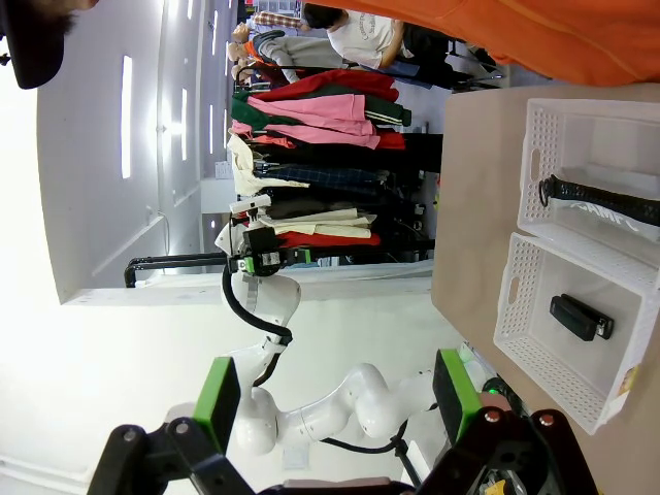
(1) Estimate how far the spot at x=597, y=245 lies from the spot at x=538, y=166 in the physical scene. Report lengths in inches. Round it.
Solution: 6 inches
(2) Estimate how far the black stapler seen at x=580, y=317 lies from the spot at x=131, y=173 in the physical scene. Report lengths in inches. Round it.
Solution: 141 inches
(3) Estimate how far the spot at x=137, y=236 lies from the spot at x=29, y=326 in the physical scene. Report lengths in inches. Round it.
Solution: 64 inches
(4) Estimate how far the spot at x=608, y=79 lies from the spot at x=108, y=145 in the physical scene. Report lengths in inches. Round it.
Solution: 123 inches
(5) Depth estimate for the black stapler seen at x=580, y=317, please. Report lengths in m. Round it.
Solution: 0.45 meters
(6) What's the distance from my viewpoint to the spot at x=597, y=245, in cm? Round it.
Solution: 45 centimeters
